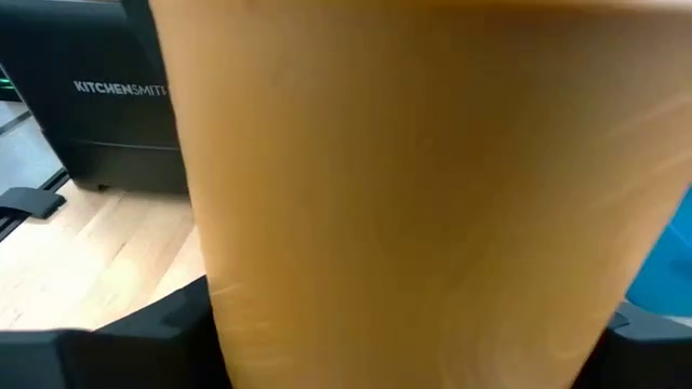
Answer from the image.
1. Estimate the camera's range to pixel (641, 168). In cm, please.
The depth is 4.7 cm.
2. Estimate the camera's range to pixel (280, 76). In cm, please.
4.4 cm, roughly.
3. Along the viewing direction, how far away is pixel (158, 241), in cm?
Depth: 28.2 cm.
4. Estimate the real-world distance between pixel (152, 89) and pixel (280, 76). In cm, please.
It's about 23.7 cm.
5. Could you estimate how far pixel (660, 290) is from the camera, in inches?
Roughly 8.6 in from the viewpoint.
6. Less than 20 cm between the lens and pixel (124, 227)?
No
